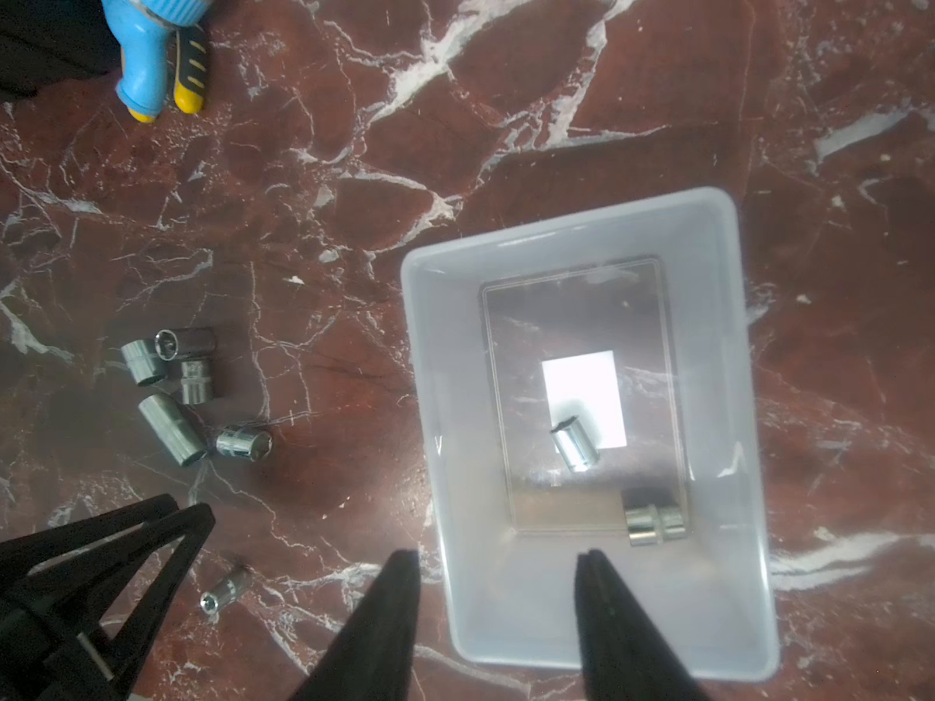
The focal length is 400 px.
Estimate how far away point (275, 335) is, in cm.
24.5
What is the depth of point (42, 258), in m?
0.290
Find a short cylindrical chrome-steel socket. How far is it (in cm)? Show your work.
Position in the image: (159, 410)
Edges: (149, 396), (195, 460)
Apparent size = √((195 - 149)² + (460 - 396)²) = 79 px
Physical size ≈ 5.0 cm
Depth = focal length × physical size / apparent size = 400 × 5.0 / 79 = 25.3 cm
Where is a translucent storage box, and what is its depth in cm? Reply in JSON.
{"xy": [580, 315], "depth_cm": 19.8}
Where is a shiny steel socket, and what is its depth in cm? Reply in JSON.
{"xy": [179, 344], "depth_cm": 23.4}
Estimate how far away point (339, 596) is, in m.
0.249
